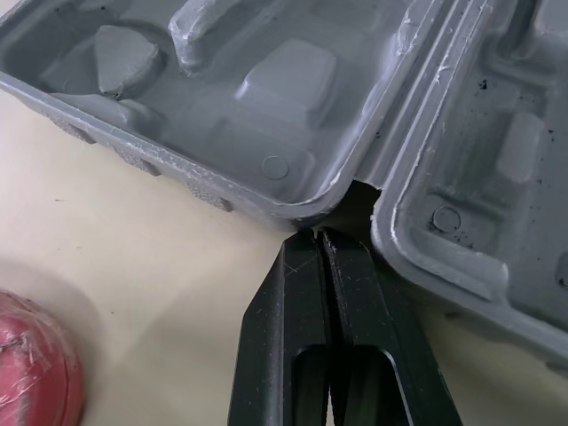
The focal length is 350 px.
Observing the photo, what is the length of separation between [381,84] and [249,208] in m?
0.057

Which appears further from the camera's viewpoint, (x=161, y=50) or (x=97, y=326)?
(x=161, y=50)

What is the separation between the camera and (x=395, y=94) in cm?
9.6

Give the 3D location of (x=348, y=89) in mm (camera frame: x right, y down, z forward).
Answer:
(20, -39, 111)

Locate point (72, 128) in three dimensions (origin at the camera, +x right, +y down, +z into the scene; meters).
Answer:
(-0.064, -0.025, 0.104)

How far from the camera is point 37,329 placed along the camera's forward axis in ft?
0.288

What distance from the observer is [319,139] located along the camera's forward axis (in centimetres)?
10.4

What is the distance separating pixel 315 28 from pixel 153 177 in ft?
0.251

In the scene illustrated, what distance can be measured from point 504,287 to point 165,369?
0.081 metres

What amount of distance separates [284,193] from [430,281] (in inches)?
1.80

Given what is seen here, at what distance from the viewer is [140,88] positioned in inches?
4.50

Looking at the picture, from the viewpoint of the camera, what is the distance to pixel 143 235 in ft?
0.336

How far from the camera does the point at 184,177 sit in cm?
9.3

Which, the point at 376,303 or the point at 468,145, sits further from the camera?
the point at 468,145

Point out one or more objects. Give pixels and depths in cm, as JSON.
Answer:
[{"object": "pink tape measure", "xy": [35, 390], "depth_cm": 7.8}]

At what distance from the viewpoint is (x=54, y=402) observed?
0.264 ft

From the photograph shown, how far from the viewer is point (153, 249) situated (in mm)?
101
